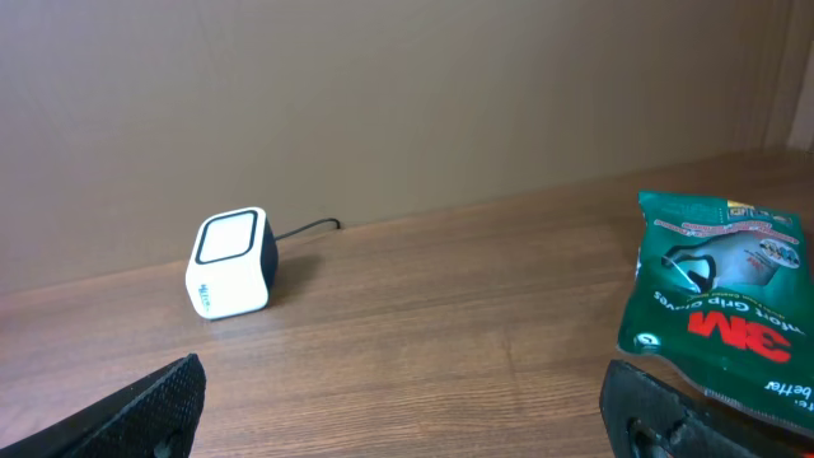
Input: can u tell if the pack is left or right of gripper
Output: right
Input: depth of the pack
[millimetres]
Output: 295
